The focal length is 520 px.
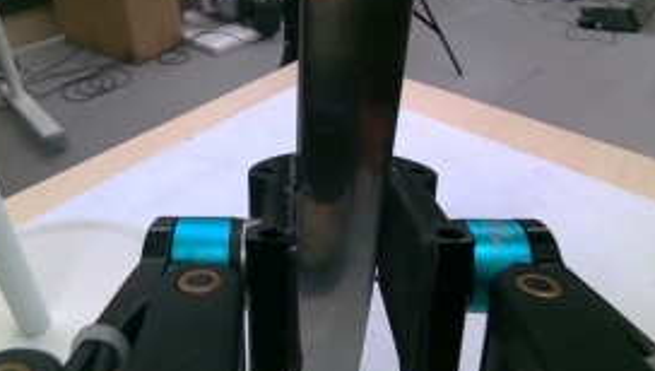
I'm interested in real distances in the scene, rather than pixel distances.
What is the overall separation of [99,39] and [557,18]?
2211 millimetres

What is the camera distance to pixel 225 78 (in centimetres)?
208.4

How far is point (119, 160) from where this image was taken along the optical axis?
51.8 cm

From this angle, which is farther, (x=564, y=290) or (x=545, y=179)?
(x=545, y=179)

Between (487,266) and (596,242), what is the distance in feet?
1.266

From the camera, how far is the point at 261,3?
7.653 feet

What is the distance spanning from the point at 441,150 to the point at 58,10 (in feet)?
7.665

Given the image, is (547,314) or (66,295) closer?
(547,314)

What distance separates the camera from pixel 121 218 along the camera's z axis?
42.3cm

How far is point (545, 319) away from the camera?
65mm

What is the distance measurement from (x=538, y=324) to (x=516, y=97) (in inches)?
80.83

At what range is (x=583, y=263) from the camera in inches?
15.71

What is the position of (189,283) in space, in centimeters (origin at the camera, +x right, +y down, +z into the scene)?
(-1.9, 1.3, 7.0)

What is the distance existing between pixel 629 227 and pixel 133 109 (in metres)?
1.749

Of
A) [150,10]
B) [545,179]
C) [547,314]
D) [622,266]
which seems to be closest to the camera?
[547,314]

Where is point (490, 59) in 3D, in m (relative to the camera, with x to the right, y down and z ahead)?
(0.681, -0.536, 2.255)

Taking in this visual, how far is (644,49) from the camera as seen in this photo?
2368 mm

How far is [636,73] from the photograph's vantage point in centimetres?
216.9

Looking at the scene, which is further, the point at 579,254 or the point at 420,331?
the point at 579,254

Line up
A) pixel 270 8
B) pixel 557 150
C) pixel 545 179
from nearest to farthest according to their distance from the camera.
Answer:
1. pixel 545 179
2. pixel 557 150
3. pixel 270 8

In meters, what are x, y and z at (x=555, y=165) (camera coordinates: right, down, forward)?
(0.211, -0.019, 0.503)

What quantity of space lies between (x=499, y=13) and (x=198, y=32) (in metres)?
1.526

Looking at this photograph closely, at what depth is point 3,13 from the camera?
2.209 metres
